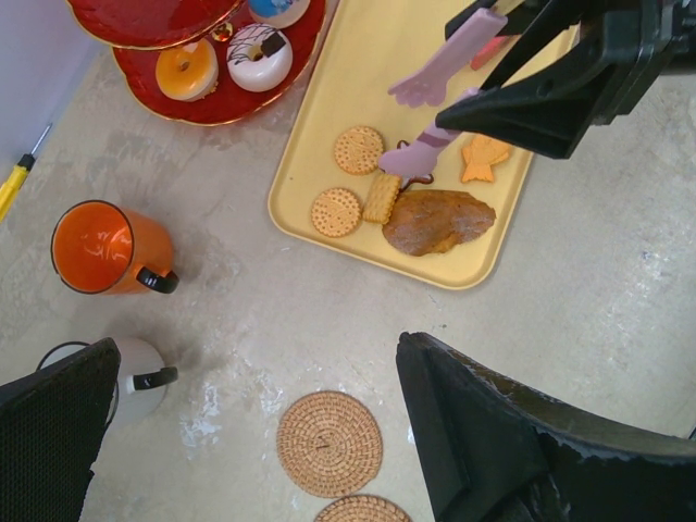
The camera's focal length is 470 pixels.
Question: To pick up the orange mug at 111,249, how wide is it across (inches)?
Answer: I'd put it at 4.4 in.

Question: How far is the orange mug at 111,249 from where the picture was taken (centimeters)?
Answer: Approximately 48.0 cm.

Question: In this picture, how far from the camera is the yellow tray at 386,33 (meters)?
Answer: About 0.465 m from the camera.

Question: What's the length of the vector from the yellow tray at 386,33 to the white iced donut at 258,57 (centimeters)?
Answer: I get 13.1 cm.

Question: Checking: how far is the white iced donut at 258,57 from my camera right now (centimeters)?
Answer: I'd say 47.1 cm.

